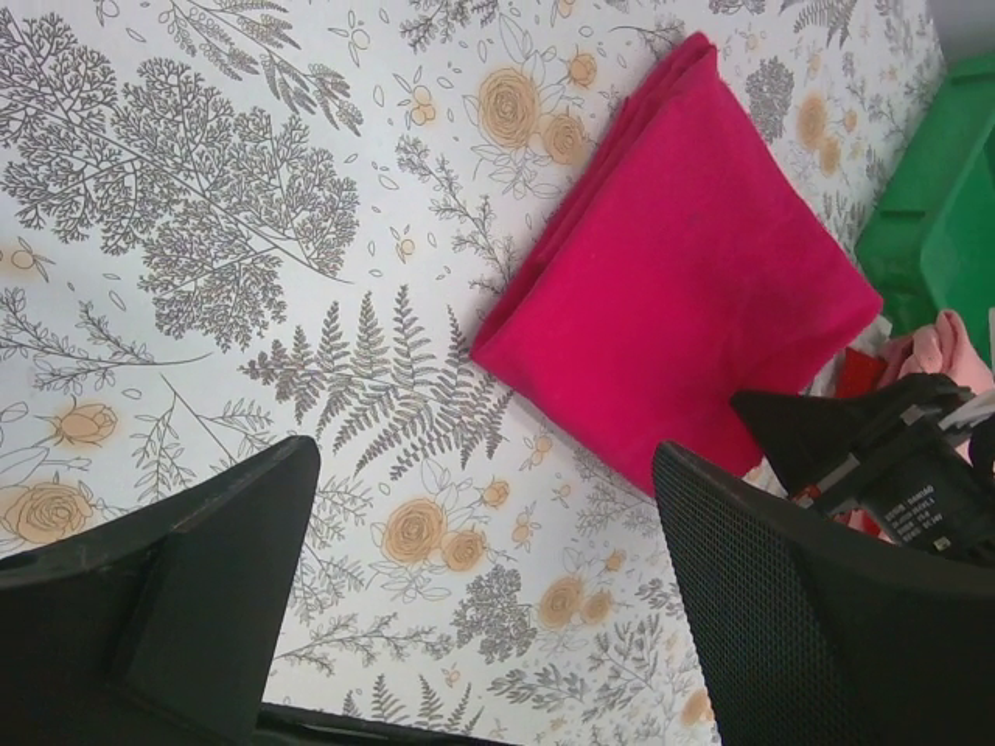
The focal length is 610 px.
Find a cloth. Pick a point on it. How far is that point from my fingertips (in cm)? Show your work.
Where the fingertips would meet: pixel (479, 452), depth ≈ 14.9 cm
Cloth: pixel (686, 283), depth ≈ 39.9 cm
Forward = object depth − fingertip depth = 39.9 − 14.9 = 25.0 cm
Right of the fingertips ≈ 13.3 cm
Down from the fingertips ≈ -8.0 cm
Total distance = √(forward² + right² + down²) = √(25.0² + 13.3² + (-8.0)²) = 29.4 cm
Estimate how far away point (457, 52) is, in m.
0.296
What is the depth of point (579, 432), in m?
0.382
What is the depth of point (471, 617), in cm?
39.0
